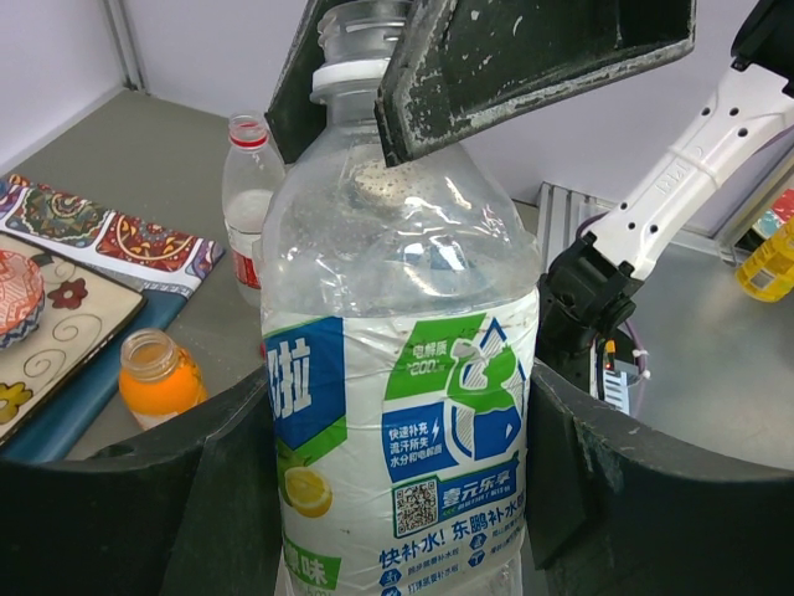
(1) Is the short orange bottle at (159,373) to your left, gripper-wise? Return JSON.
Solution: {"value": true}
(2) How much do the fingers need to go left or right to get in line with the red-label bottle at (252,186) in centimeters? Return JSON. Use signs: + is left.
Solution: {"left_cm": 13.8}
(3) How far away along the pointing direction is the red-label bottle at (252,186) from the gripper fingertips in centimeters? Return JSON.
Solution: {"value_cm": 27.1}
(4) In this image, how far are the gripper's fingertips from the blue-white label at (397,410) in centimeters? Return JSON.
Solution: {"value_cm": 6.0}
